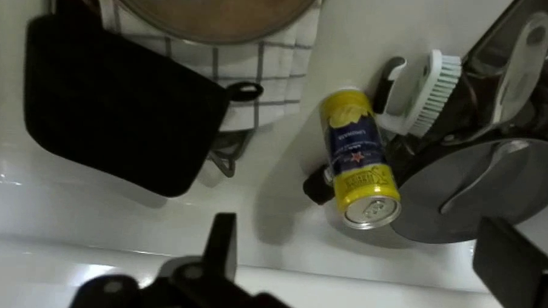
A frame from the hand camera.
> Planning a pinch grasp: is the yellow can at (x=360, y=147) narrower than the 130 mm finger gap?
Yes
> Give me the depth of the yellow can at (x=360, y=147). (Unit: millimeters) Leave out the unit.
420
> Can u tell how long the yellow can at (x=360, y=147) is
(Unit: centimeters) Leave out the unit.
14.9
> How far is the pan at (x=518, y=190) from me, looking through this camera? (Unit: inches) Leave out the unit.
21.8
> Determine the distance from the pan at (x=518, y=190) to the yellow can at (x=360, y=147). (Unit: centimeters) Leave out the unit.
26.4
